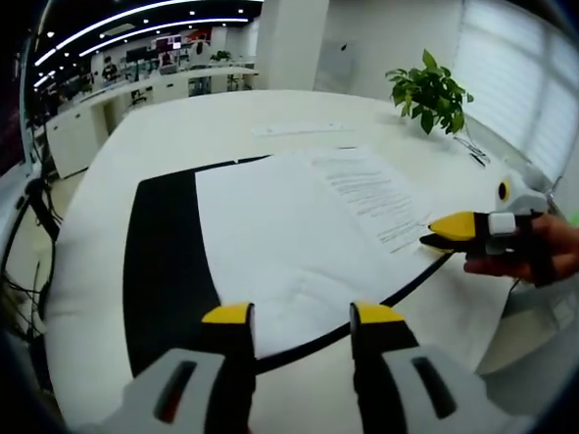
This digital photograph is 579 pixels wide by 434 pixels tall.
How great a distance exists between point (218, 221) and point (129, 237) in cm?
13.1

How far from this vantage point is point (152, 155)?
0.36 m

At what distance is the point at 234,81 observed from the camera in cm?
407.0

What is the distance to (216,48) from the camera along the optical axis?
4769 mm

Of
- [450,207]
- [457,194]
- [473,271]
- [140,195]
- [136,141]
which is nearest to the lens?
[473,271]

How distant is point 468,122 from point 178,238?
8.607 ft

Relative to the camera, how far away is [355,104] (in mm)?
900

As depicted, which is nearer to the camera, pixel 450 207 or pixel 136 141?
pixel 450 207

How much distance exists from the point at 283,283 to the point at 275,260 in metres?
0.03

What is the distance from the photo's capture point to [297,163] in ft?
1.18

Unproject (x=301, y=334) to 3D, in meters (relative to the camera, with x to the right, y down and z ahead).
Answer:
(0.009, 0.103, 0.159)

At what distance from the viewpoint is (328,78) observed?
9.618 ft

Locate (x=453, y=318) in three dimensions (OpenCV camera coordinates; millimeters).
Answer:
(193, 126, 166)

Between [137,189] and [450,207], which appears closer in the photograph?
[137,189]

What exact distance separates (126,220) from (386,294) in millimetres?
346

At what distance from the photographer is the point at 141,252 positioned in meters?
0.20

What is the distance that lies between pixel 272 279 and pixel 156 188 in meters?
0.24

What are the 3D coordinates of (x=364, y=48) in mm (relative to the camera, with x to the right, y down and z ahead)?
(1061, -2450, 2106)

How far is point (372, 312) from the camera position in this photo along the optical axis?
0.312ft

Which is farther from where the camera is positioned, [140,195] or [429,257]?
[140,195]

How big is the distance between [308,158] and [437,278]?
299mm

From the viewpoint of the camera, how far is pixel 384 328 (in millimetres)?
81

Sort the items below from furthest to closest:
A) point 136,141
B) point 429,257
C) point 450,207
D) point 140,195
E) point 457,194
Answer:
1. point 136,141
2. point 457,194
3. point 450,207
4. point 140,195
5. point 429,257
